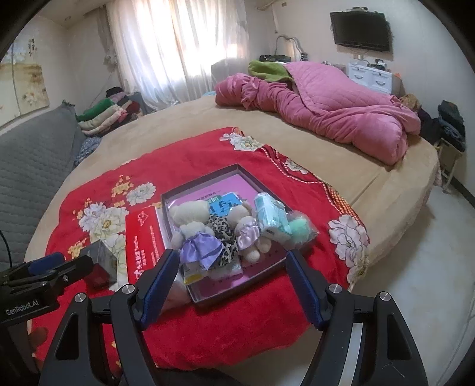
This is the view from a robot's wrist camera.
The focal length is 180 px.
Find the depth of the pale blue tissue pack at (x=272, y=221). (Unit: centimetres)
24.9 cm
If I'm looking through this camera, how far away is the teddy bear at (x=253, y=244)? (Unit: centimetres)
26.3 cm
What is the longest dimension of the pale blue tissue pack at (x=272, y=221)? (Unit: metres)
0.083 m
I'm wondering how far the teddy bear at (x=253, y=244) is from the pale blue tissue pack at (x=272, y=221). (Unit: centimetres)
4.5 cm
